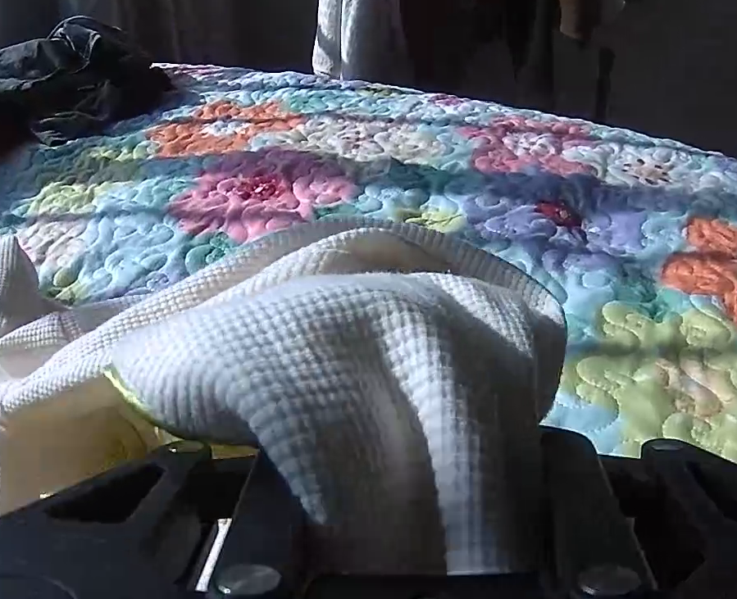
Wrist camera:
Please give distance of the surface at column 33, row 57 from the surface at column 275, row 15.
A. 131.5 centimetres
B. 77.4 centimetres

B

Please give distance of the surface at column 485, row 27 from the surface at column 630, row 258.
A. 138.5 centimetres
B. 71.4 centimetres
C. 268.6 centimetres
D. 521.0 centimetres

B

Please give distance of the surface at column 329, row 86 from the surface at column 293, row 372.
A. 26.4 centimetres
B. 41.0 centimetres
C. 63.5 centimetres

C

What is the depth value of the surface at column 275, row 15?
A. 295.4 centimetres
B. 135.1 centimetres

B

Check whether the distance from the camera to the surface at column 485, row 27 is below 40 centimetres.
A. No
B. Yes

A

